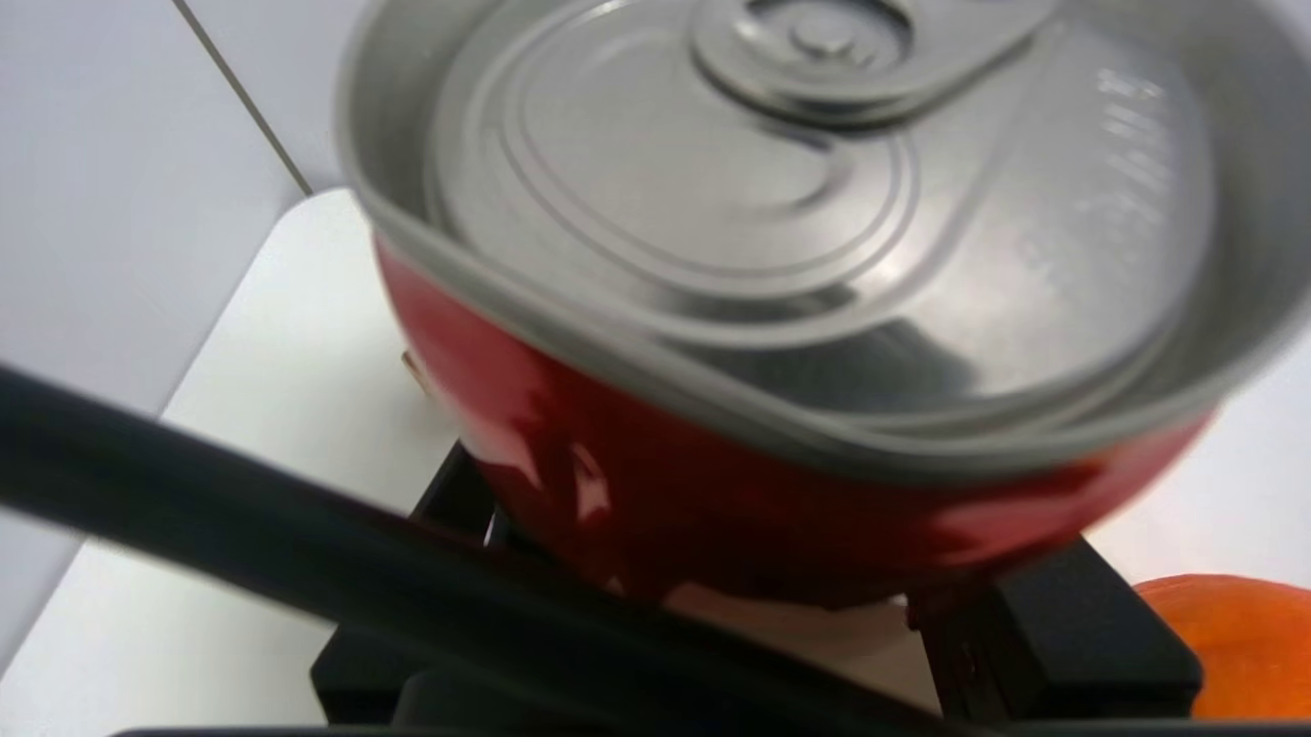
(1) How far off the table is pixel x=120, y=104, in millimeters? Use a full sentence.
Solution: Relative to the table, the height of pixel x=120, y=104 is 83 mm.
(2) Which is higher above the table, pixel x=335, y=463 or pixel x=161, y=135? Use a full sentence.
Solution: Of pixel x=335, y=463 and pixel x=161, y=135, pixel x=161, y=135 is higher.
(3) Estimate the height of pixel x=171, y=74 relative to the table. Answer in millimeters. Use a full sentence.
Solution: Pixel x=171, y=74 is 77 mm above the table.
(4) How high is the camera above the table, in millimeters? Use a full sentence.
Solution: The lens's height over the table is 215 mm.
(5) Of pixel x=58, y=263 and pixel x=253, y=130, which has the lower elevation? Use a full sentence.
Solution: Of pixel x=58, y=263 and pixel x=253, y=130, pixel x=253, y=130 is lower.
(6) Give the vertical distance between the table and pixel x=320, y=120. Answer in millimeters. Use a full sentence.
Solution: Relative to the table, the height of pixel x=320, y=120 is 31 mm.
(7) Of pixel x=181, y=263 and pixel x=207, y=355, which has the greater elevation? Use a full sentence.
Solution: The one that's higher is pixel x=181, y=263.
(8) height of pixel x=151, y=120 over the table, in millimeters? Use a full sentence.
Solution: Measured up from the table, pixel x=151, y=120 is at 72 mm.
